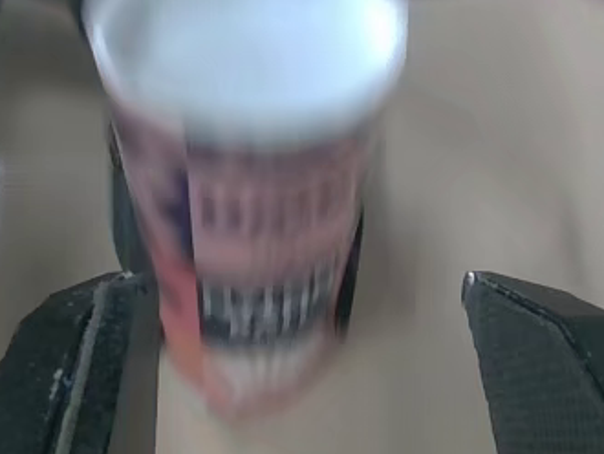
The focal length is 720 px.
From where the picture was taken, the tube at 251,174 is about 6 in away.
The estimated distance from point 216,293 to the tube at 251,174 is 2 in.
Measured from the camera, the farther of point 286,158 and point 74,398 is point 286,158.
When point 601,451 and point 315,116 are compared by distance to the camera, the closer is point 601,451.
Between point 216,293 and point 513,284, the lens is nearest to point 513,284.
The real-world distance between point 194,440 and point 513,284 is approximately 7 in.
